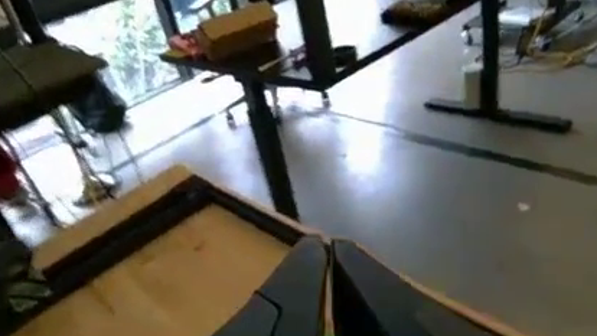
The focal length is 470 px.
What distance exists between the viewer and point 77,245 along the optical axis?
2.477 feet

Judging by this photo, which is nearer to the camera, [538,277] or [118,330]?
[118,330]

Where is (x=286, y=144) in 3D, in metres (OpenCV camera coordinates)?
(-0.075, -0.135, 2.775)

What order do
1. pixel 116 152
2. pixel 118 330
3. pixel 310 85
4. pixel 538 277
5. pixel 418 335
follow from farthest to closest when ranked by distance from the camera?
pixel 116 152 > pixel 538 277 > pixel 310 85 > pixel 118 330 > pixel 418 335

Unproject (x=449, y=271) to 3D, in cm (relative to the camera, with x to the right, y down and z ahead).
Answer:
(53.0, 36.6, 165.7)

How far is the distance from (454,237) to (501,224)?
18.7cm

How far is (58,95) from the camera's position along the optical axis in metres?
0.943

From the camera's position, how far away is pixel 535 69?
292.3 cm

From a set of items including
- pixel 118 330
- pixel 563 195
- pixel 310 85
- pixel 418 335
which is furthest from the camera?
pixel 563 195

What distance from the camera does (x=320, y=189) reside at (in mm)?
2282

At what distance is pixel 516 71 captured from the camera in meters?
2.959

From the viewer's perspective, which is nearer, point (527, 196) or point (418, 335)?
point (418, 335)

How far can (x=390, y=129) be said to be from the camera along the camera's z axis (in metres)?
2.654

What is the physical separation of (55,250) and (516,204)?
1.712m

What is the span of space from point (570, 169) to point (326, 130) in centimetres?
128.8

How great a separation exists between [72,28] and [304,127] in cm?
186.0

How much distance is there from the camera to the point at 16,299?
2.121 ft

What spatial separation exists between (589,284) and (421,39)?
267.3 centimetres

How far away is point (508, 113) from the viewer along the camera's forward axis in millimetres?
2454

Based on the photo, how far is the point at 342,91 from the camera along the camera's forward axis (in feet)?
10.742

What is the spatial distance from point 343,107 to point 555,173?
53.70 inches

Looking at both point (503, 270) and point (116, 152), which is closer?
point (503, 270)

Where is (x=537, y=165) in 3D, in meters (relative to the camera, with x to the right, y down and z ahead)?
(1.055, -0.012, 2.096)
